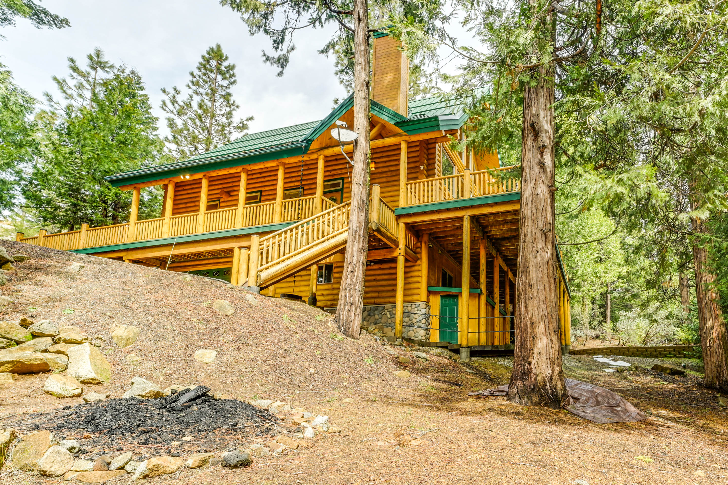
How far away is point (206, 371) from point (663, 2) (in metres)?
8.04

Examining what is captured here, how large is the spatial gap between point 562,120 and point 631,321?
23775 mm

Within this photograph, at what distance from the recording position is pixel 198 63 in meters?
36.3

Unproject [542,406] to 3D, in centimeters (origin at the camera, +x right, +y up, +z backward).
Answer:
(253, -233, -558)

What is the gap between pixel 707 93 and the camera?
5953mm

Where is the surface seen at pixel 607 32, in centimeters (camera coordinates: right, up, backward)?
(440, 376, -745)

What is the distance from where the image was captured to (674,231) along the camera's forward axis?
7.54 metres

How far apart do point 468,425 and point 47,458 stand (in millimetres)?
3808

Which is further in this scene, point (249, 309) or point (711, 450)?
point (249, 309)

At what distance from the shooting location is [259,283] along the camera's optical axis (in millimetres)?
10218

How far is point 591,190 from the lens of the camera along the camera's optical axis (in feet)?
19.1

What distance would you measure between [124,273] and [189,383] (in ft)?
13.3

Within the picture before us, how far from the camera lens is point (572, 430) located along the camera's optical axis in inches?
175

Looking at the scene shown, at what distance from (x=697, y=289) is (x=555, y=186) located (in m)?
5.43

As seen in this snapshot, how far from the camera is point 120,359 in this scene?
19.9ft

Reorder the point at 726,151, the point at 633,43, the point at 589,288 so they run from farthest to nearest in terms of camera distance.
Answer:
1. the point at 589,288
2. the point at 633,43
3. the point at 726,151

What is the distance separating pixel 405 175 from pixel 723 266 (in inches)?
327

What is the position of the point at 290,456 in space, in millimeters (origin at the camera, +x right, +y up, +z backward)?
(-653, -1957, -3798)

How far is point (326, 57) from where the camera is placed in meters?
15.4

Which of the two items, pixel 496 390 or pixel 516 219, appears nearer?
pixel 496 390

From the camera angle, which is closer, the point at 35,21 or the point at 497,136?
the point at 497,136

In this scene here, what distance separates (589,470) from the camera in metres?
3.19

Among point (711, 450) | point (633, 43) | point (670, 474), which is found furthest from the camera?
point (633, 43)
